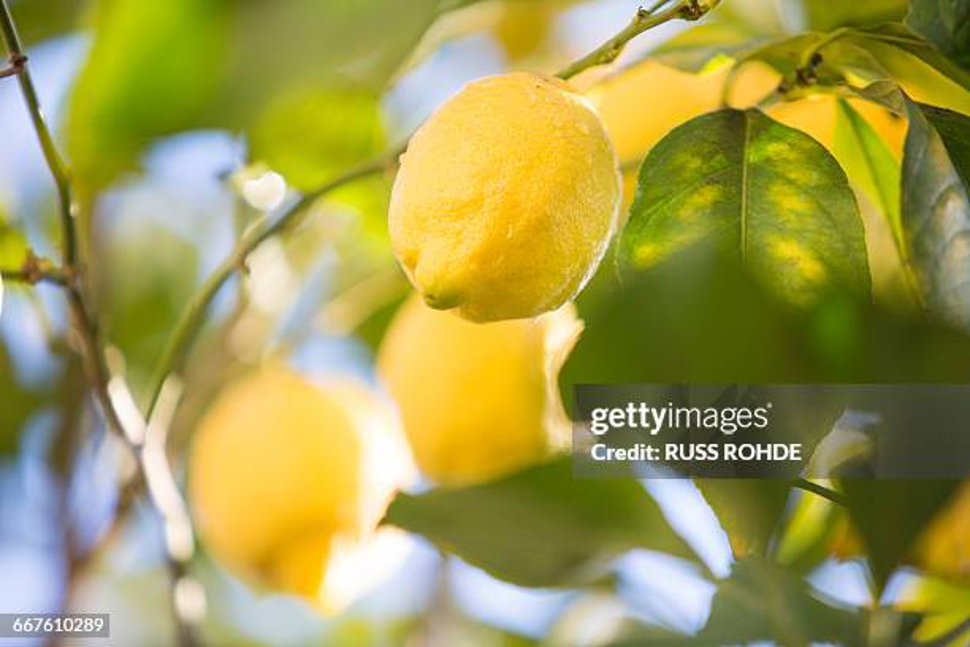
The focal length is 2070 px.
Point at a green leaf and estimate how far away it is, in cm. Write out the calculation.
Pixel: (541, 524)
Endpoints: (385, 520), (683, 543)
Apparent size = √((683 - 385)² + (543 - 520)²) = 299 px
Real size ≈ 8.6 cm
Depth = focal length · real size / apparent size = 2070 · 8.6 / 299 = 59.5 cm
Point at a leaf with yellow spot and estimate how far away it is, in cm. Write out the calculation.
Pixel: (750, 205)
Endpoints: (642, 167), (864, 243)
Apparent size = √((864 - 642)² + (243 - 167)²) = 235 px
Real size ≈ 6.8 cm
Depth = focal length · real size / apparent size = 2070 · 6.8 / 235 = 59.9 cm
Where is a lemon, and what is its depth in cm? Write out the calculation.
Pixel: (504, 200)
Endpoints: (450, 308), (561, 83)
Apparent size = √((561 - 450)² + (308 - 83)²) = 251 px
Real size ≈ 7.0 cm
Depth = focal length · real size / apparent size = 2070 · 7.0 / 251 = 57.7 cm
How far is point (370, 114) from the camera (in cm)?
81.1
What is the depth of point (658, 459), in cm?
57.5
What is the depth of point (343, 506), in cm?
75.3
